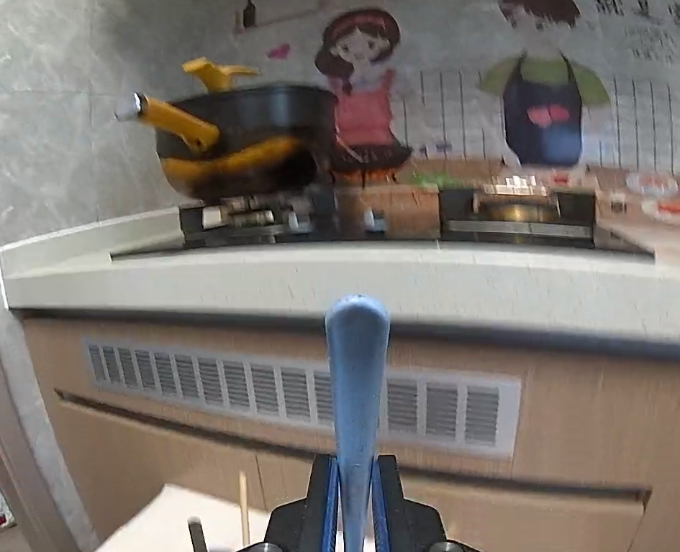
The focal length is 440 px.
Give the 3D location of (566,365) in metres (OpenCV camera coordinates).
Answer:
(0.191, 0.070, 0.332)

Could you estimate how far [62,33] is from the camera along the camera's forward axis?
67.7 cm

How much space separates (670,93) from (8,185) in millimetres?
1258

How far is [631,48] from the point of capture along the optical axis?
26.53 inches

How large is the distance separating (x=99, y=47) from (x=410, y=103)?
27.06 inches

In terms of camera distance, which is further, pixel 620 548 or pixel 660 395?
pixel 620 548

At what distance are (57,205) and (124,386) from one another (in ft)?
1.39

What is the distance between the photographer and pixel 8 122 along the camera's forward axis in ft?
1.99

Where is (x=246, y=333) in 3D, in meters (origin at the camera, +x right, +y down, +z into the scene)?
(-0.097, 0.059, 0.451)

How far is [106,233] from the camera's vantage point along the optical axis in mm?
832

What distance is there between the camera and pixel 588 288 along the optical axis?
29.2 cm

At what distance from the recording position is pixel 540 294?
30.8cm

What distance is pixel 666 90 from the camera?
662mm

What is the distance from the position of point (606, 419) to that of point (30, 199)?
3.020 ft

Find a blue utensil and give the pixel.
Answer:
(357, 397)

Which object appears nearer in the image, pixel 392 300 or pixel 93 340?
pixel 392 300

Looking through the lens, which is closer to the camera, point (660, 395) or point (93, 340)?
point (660, 395)

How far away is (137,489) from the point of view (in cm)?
61.6

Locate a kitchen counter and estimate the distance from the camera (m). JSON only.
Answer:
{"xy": [429, 282], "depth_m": 0.341}
